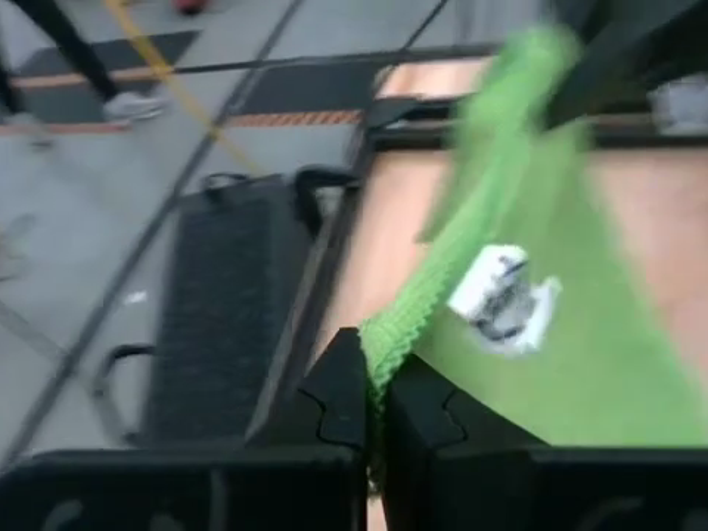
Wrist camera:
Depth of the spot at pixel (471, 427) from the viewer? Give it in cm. 6.4 centimetres.
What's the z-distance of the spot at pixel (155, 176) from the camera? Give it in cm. 204.0 centimetres.
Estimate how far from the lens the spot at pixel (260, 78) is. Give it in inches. 93.6 inches.
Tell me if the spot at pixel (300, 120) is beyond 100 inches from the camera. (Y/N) N.
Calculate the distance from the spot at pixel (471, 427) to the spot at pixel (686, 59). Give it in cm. 18.5 centimetres.
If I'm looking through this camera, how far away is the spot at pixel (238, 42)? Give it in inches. 105.4 inches.
